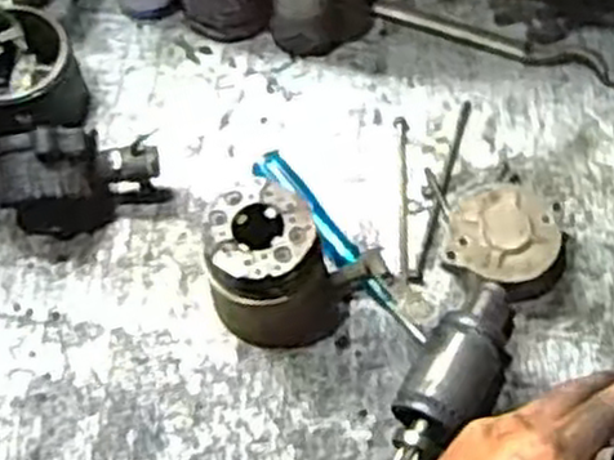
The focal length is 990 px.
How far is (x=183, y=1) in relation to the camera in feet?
2.661

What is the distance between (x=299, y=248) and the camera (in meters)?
0.619

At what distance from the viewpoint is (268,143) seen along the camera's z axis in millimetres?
782

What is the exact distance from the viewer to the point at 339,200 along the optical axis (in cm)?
75.4

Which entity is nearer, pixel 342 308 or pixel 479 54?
pixel 342 308

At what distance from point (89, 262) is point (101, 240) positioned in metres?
0.019

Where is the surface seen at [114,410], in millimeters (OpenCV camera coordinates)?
(-134, 126, 688)

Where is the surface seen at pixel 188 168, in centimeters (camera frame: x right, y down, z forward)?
(-9.2, -4.8, 77.7)

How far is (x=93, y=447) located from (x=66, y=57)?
0.296 meters

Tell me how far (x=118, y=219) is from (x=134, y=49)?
0.158 metres

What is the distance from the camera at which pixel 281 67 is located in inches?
32.15

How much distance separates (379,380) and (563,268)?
15.8 cm

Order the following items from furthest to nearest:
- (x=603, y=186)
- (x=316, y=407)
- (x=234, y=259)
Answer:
(x=603, y=186), (x=316, y=407), (x=234, y=259)

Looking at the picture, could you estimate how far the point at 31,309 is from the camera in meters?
0.726

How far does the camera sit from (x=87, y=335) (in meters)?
0.715

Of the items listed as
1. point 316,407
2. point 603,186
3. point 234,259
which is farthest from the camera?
point 603,186

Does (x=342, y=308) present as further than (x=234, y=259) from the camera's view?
Yes

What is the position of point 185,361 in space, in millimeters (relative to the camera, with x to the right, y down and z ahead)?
(-86, 93, 701)

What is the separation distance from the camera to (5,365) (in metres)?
0.705

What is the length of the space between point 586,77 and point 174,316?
1.259 feet

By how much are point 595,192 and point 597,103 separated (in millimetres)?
82

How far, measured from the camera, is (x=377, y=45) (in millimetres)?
824

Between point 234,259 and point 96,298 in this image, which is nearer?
point 234,259
